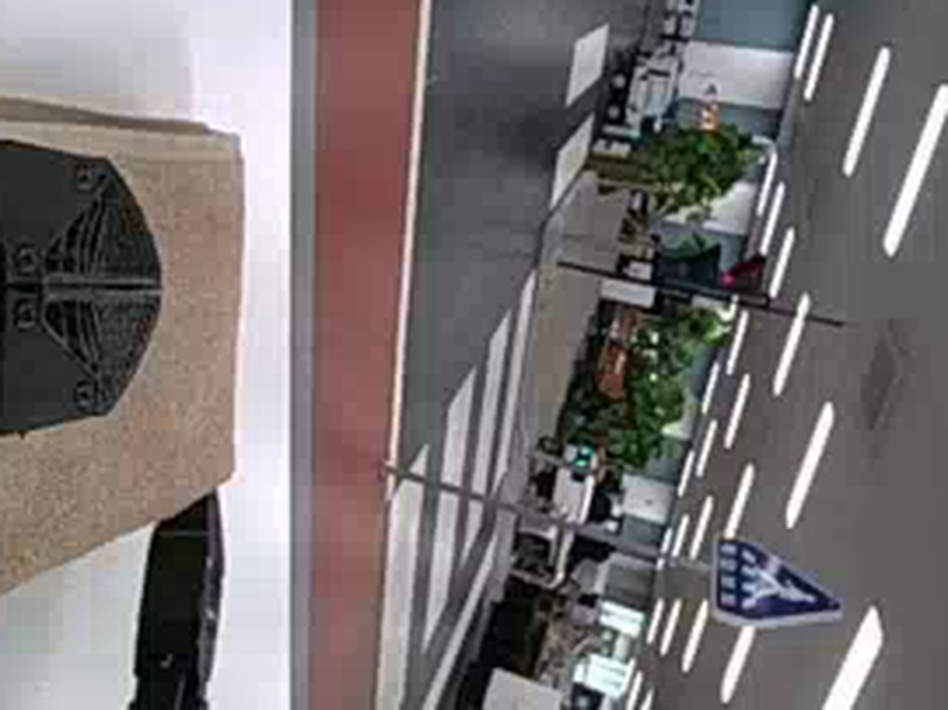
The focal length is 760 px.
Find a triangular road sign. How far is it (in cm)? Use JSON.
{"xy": [774, 585], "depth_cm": 311.7}
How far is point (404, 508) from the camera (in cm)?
432.6
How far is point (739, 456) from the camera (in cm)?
1054.7
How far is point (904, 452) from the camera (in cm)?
469.9
